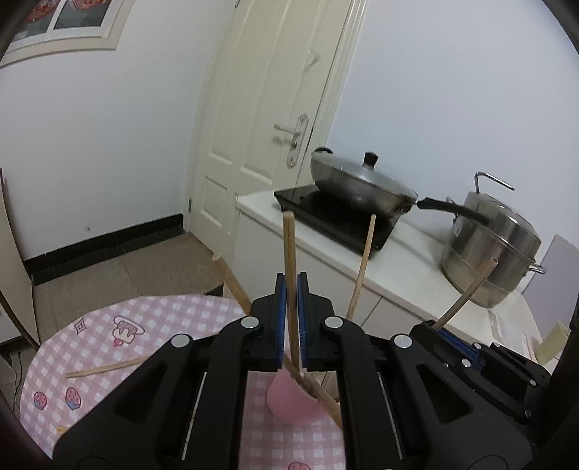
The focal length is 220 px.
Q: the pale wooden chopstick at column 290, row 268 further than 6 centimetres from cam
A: yes
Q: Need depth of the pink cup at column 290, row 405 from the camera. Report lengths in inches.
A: 6.4 inches.
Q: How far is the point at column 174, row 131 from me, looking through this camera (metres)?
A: It's roughly 1.259 metres from the lens.
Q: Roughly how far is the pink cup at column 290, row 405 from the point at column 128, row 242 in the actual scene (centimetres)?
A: Roughly 162.3 centimetres in a straight line.
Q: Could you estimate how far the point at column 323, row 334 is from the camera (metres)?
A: That's 0.075 metres.
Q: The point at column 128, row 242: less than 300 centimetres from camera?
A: yes
